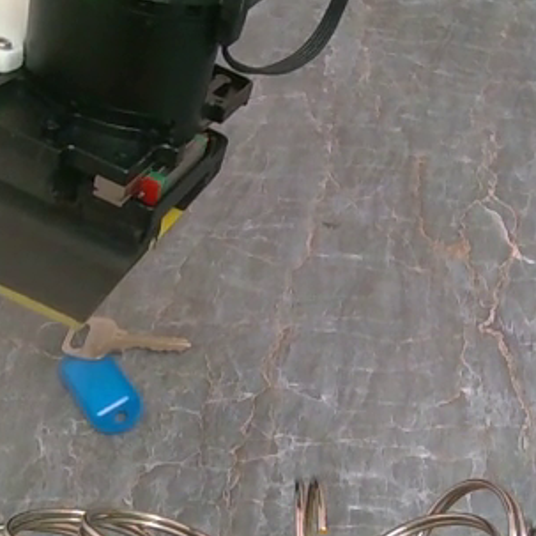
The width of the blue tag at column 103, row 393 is 2.3 centimeters.
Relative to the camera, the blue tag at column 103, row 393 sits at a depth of 28.3 centimeters.
